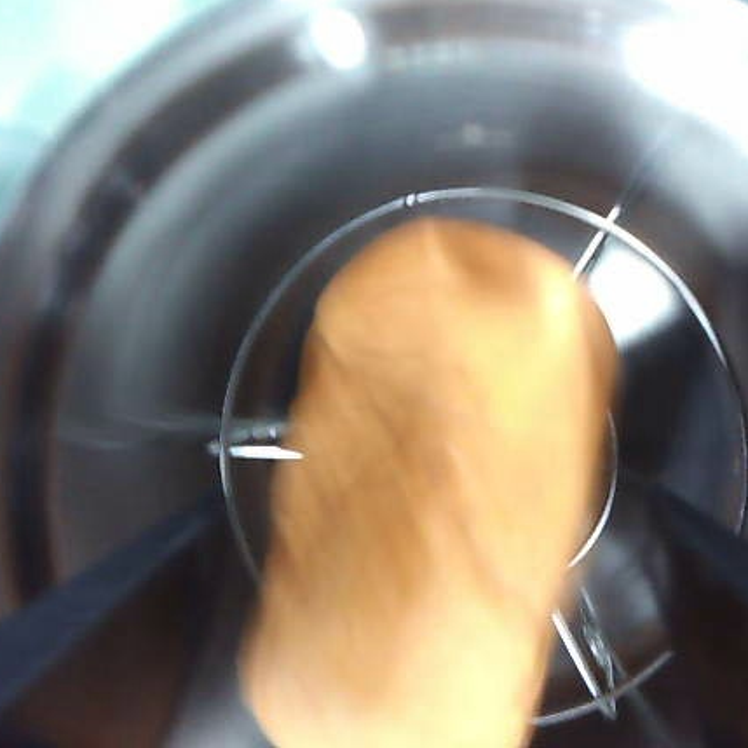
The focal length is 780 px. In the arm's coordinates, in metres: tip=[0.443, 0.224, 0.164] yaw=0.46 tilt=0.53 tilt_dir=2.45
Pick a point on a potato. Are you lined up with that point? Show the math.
Potato: at (438, 485)
Where the gripper would land: (440, 515)
Offset right in the image ≈ 0.003 m
Offset up in the image ≈ 0.005 m
Image right, in the arm's axes = (cos(yaw), sin(yaw)) = (cos(0.46), sin(0.46)) = (0.896, 0.444)
Image up, in the arm's axes = (-sin(yaw), cos(yaw)) = (-0.444, 0.896)
Move = offset right · image right + offset up · image up = 0.003 · (0.896, 0.444) + 0.005 · (-0.444, 0.896) = (0.000, 0.006) m
Target = tip + move = (0.443, 0.224) + (0.000, 0.006) = (0.443, 0.230) m
Distance to move = √(0.000² + 0.006²) = 0.006 m
Lined up (within 0.02 m)? 0.006 < 0.02, so yes
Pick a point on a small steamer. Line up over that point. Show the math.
Small steamer: at (20, 436)
Where the gripper would land: (440, 515)
Offset right in the image ≈ -0.063 m
Offset up in the image ≈ 0.011 m
Image right, in the arm's axes = (cos(yaw), sin(yaw)) = (cos(0.46), sin(0.46)) = (0.896, 0.444)
Image up, in the arm's axes = (-sin(yaw), cos(yaw)) = (-0.444, 0.896)
Move = offset right · image right + offset up · image up = -0.063 · (0.896, 0.444) + 0.011 · (-0.444, 0.896) = (-0.061, -0.018) m
Target = tip + move = (0.443, 0.224) + (-0.061, -0.018) = (0.382, 0.206) m
Distance to move = √((-0.061)² + (-0.018)²) = 0.064 m
Already lined up (within 0.02 m)? 0.064 ≥ 0.02, so no
